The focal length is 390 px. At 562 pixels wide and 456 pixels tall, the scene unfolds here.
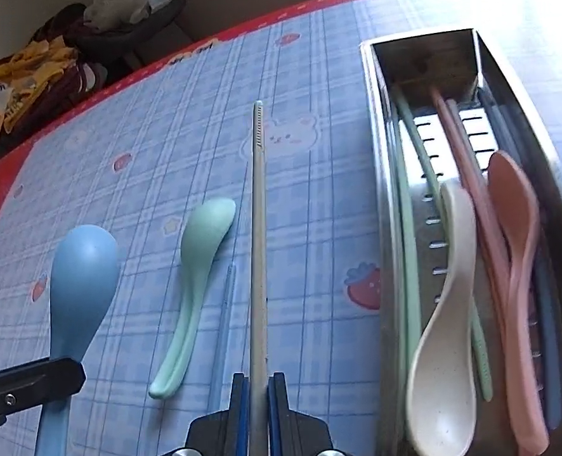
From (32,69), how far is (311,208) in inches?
38.41

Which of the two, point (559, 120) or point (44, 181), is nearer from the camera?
point (559, 120)

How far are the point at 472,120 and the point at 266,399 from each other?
224 mm

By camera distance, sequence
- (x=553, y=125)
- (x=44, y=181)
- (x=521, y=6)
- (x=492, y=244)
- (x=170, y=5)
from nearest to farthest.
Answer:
(x=492, y=244) < (x=553, y=125) < (x=521, y=6) < (x=44, y=181) < (x=170, y=5)

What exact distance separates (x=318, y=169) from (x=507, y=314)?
159 millimetres

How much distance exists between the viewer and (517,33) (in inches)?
10.70

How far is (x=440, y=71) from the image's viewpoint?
265 millimetres

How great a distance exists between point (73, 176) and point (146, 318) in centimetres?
27.7

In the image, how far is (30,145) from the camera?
609mm

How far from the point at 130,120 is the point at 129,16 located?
658mm

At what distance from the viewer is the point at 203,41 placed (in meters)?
0.497

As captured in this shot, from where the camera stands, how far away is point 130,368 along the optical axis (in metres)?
0.235

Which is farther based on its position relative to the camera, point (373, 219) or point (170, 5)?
point (170, 5)

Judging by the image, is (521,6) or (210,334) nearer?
(210,334)

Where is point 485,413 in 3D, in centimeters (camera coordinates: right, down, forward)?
(9.3, 7.8, 14.1)

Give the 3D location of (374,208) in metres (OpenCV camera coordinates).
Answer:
(0.056, -0.013, 0.230)

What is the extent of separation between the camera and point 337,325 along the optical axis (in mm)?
198

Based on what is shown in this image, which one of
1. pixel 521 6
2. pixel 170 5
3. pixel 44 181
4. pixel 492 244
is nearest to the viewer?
pixel 492 244

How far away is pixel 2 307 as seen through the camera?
356mm

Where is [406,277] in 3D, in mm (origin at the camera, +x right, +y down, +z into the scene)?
(61, 23, 182)

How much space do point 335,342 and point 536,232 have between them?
4.50 inches

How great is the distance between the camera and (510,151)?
0.686 ft

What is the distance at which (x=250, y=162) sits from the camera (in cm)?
30.0
